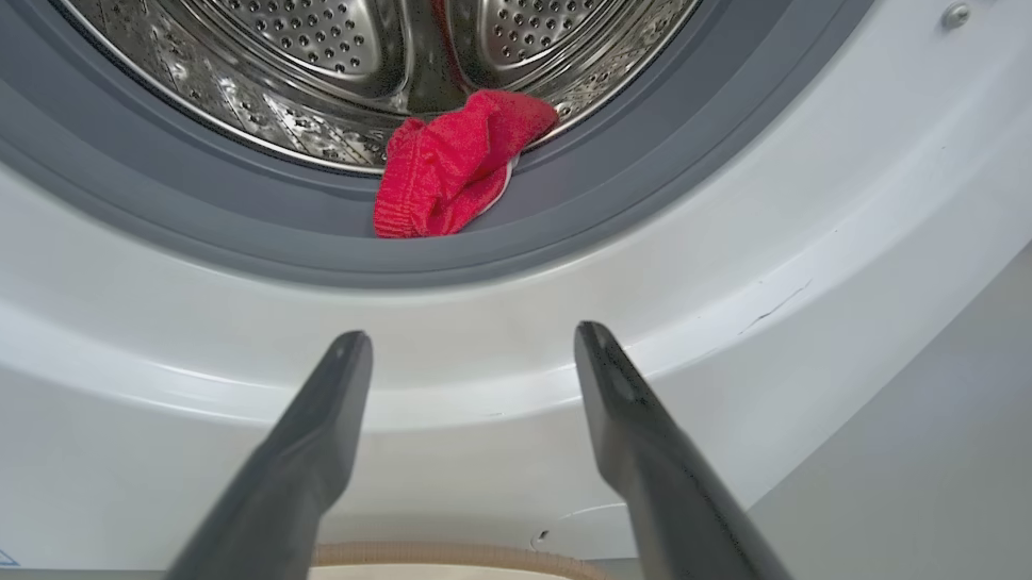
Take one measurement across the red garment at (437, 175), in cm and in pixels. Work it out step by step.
Actual size: about 7.9 cm
Edges: (390, 237), (503, 91)
Apparent size = sqrt((503 - 390)^2 + (237 - 91)^2) = 185 px
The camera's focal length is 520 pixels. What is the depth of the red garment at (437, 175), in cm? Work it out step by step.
Distance from the camera = focal length * actual size / apparent size = 520 * 7.9 / 185 = 22.2 cm
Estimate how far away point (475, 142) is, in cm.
20.6
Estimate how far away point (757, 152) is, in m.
0.186
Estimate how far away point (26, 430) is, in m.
0.218
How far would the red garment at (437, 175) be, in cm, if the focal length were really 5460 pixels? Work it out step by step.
Distance from the camera = focal length * actual size / apparent size = 5460 * 7.9 / 185 = 233.2 cm
